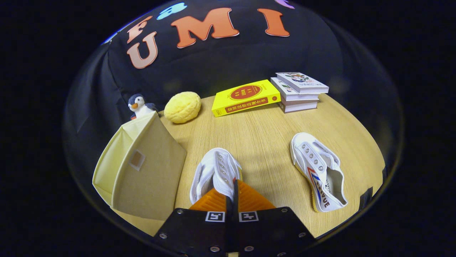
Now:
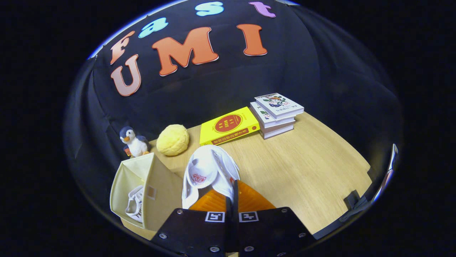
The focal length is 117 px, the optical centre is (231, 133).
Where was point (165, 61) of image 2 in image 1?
[184, 36]
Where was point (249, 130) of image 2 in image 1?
[269, 100]
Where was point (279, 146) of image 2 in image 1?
[301, 122]
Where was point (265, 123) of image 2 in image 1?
[287, 95]
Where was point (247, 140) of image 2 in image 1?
[265, 112]
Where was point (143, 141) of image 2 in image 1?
[152, 109]
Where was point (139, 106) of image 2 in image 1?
[153, 78]
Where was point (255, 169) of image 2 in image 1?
[272, 143]
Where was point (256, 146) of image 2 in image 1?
[275, 119]
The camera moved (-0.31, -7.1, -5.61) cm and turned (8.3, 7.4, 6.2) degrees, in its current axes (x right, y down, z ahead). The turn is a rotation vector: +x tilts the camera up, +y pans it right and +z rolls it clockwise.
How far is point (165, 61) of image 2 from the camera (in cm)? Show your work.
In image 1: (184, 36)
Lens distortion: too large to triangulate
Depth ≈ 46.5 cm
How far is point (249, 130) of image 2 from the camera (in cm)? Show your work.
In image 1: (269, 100)
Lens distortion: too large to triangulate
Depth ≈ 47.9 cm
